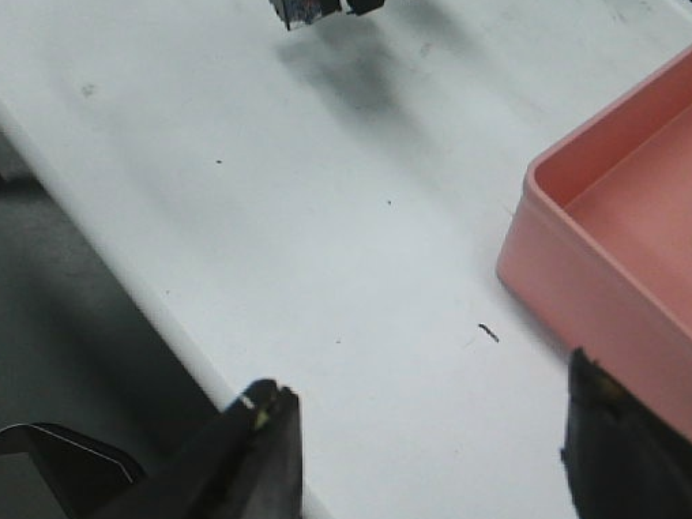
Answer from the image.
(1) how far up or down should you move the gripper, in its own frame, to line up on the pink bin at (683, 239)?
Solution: 3.2 in down
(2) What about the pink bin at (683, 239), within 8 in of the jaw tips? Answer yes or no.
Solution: no
